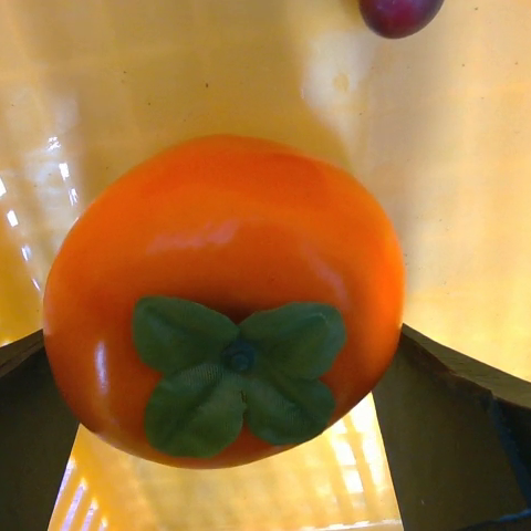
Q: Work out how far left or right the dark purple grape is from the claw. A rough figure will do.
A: It comes to 4 cm to the right.
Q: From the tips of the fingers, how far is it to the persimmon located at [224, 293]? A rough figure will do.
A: The persimmon located at [224, 293] is 6 cm away.
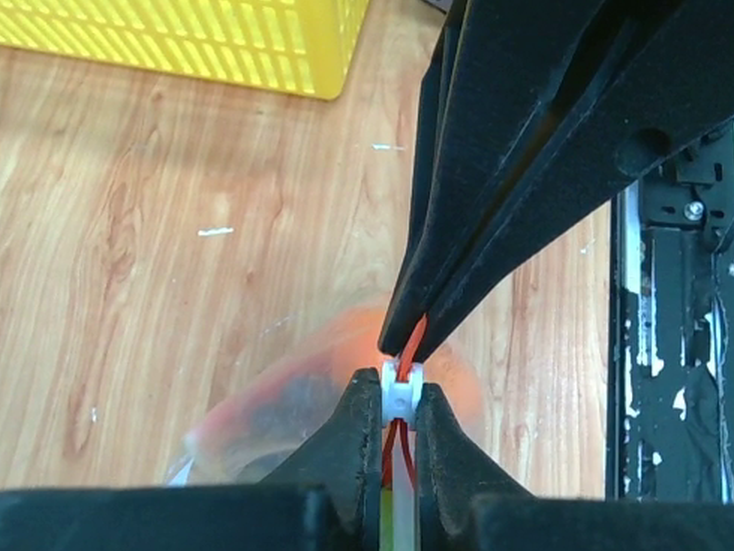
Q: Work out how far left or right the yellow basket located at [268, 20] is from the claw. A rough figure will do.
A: It comes to 9 cm to the left.
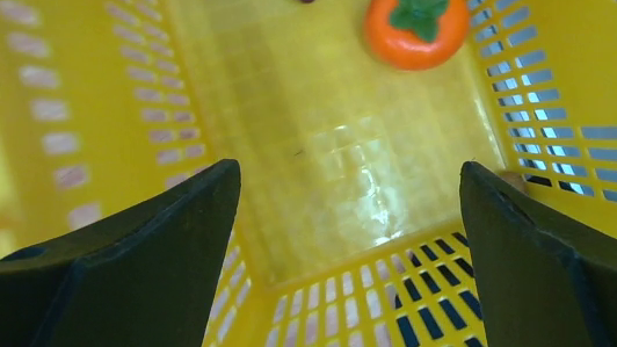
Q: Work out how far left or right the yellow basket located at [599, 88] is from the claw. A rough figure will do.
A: It comes to 15 cm to the right.
